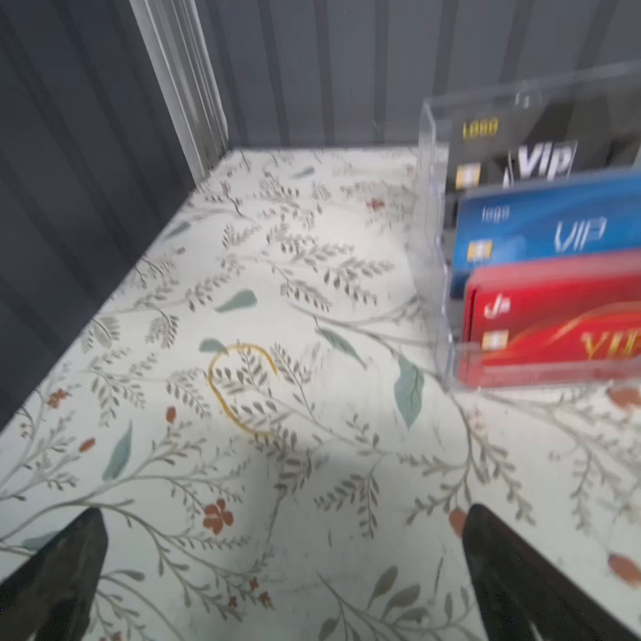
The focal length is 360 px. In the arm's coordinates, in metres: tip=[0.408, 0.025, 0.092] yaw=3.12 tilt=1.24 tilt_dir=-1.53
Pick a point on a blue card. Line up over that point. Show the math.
Blue card: at (597, 212)
Spot straight below the gripper: (310, 589)
Offset right in the picture ≈ 0.147 m
Offset up in the picture ≈ 0.117 m
Picture right, in the arm's axes = (cos(yaw), sin(yaw)) = (cos(3.12), sin(3.12)) = (-1.000, 0.022)
Picture up, in the arm's axes = (-sin(yaw), cos(yaw)) = (-0.022, -1.000)
Move = offset right × picture right + offset up × picture up = 0.147 × (-1.000, 0.022) + 0.117 × (-0.022, -1.000) = (-0.150, -0.114) m
Goal = tip + move = (0.408, 0.025) + (-0.150, -0.114) = (0.258, -0.089) m
Distance to move = √((-0.150)² + (-0.114)²) = 0.188 m
Lined up before moving (within 0.02 m)? 0.188 ≥ 0.02, so no
